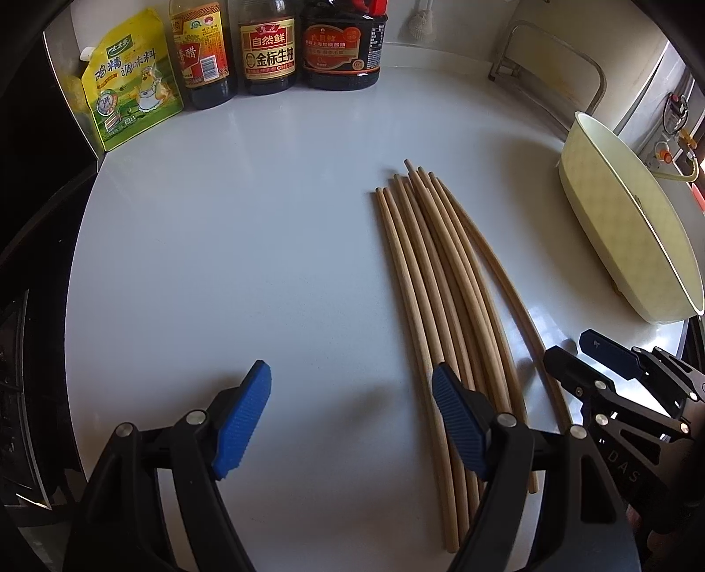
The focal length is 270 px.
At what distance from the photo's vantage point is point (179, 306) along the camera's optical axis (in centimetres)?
13.9

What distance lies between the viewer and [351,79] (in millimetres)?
238

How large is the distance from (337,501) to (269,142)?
10.36 inches

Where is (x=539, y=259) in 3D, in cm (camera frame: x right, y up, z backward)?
(14.8, 2.8, -17.3)

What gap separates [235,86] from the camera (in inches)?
9.13

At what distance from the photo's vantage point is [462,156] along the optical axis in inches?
8.40

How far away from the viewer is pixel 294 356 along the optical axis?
0.438 ft

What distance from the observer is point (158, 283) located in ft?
0.470

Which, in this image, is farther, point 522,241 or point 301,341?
point 522,241

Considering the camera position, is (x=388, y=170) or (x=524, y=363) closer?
(x=524, y=363)

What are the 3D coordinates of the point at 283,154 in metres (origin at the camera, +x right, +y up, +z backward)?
(-0.056, 0.115, -0.195)

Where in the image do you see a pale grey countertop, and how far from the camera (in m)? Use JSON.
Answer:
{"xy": [247, 246], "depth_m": 0.157}

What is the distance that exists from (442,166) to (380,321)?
15.0 centimetres

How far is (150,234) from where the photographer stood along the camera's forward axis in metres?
0.157

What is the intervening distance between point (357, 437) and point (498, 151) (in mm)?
294

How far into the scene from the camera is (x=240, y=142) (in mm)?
201

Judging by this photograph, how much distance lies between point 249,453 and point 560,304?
0.225 m

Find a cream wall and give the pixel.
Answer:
(454, 31)

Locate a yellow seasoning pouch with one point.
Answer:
(131, 88)

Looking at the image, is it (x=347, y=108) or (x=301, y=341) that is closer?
(x=301, y=341)

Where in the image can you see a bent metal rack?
(603, 82)
